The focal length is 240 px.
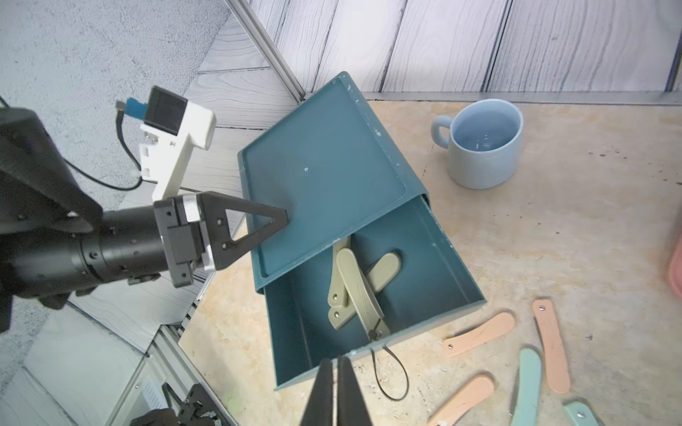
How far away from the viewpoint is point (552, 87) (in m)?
0.404

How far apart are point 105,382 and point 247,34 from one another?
83.3 centimetres

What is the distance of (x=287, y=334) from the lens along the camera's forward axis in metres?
0.252

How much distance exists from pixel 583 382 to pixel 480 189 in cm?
25.9

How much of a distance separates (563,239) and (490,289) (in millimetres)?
113

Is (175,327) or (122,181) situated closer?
(122,181)

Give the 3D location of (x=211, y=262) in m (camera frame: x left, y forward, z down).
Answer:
(0.108, 0.206, 0.030)

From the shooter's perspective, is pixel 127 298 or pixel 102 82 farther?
pixel 127 298

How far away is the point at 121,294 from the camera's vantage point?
527 mm

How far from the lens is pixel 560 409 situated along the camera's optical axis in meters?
0.273

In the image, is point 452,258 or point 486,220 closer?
point 452,258

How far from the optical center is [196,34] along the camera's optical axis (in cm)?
53.0

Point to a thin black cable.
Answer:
[119, 126]

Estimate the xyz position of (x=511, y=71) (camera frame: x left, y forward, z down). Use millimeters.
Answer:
(-307, 420, -254)

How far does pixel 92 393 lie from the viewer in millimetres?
534

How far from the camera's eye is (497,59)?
1.377 feet

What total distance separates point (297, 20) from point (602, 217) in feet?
2.222

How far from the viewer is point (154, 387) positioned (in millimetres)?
555
